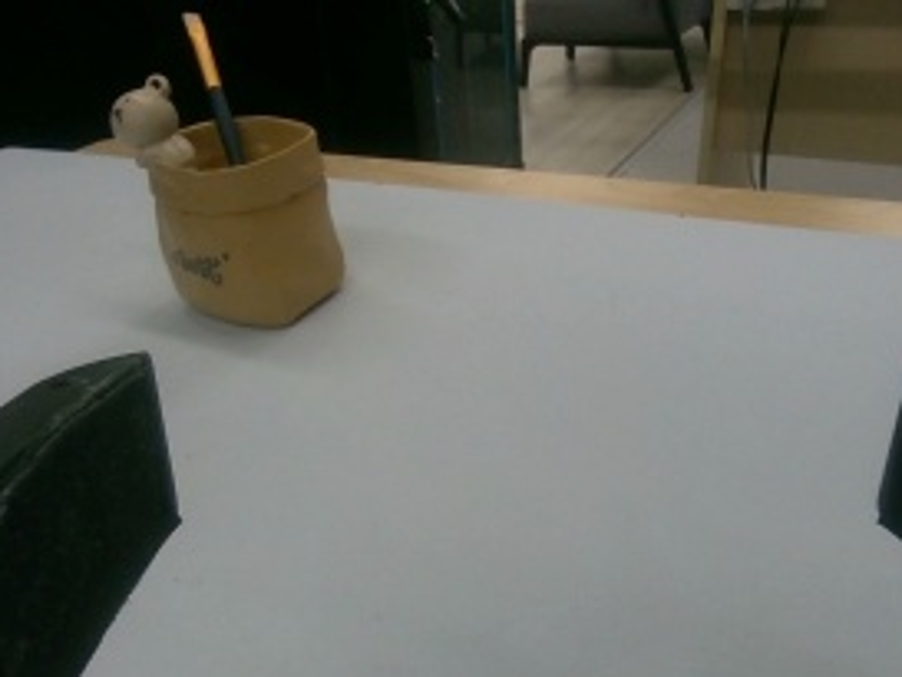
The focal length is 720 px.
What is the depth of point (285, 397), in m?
0.29
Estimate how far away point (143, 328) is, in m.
0.35
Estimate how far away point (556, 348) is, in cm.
30.1
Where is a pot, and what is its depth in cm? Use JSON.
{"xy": [246, 226], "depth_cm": 30.5}
